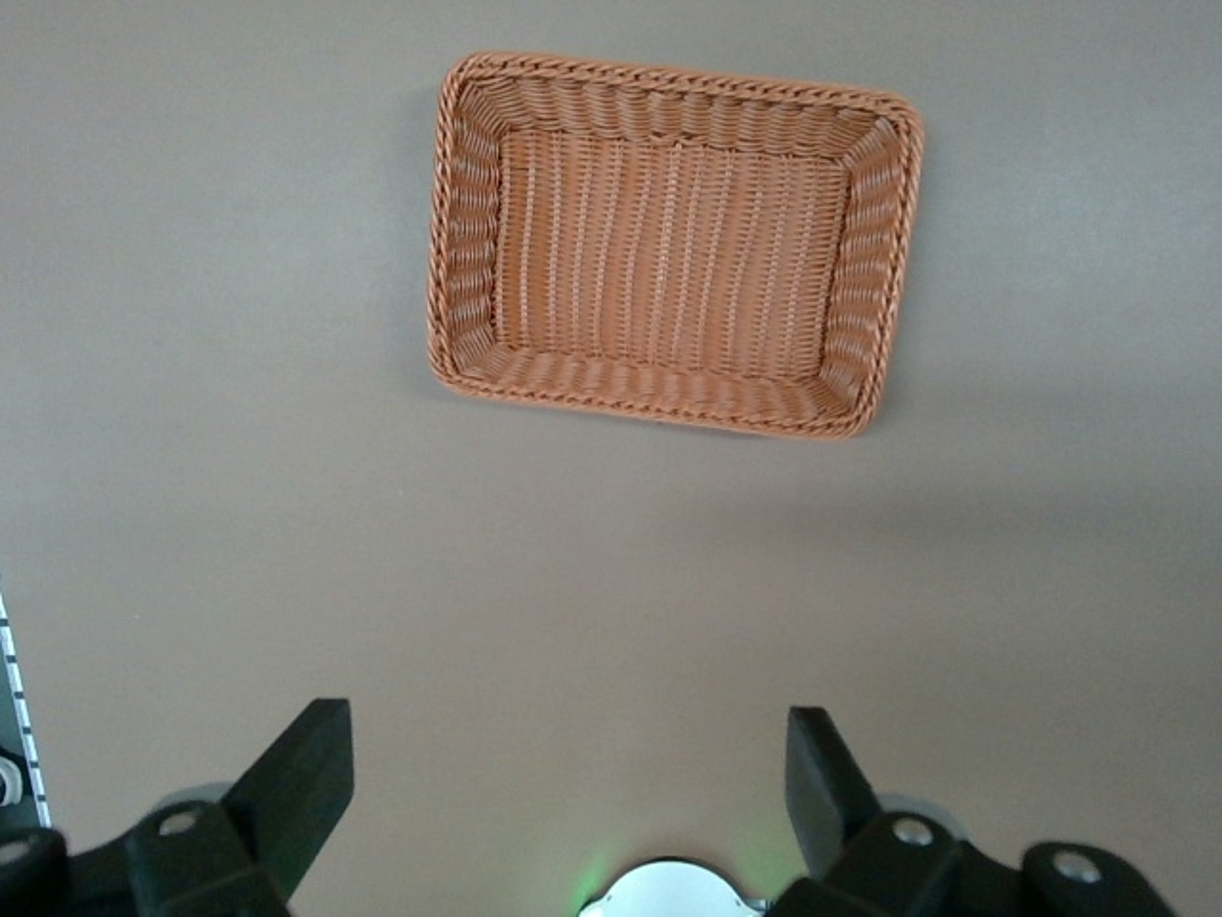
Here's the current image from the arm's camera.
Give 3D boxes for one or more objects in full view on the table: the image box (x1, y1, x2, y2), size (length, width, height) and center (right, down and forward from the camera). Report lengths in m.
- brown wicker basket: [428, 53, 922, 437]; [0.339, 0.245, 0.063]; [0.041, -0.157, 0.569] m

